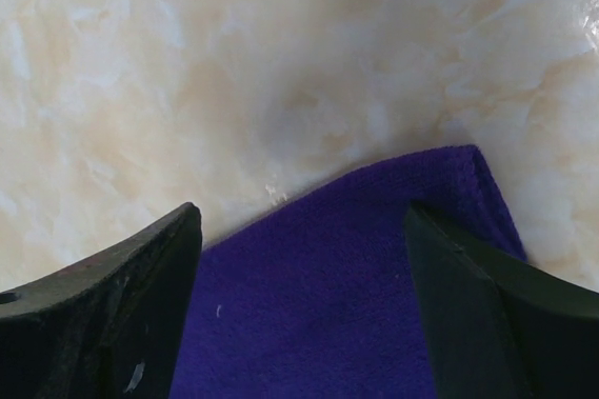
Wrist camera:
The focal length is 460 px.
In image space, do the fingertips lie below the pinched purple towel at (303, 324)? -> no
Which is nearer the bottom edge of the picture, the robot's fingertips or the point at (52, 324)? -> the point at (52, 324)
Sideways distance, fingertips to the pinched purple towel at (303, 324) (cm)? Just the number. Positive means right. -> -0.2
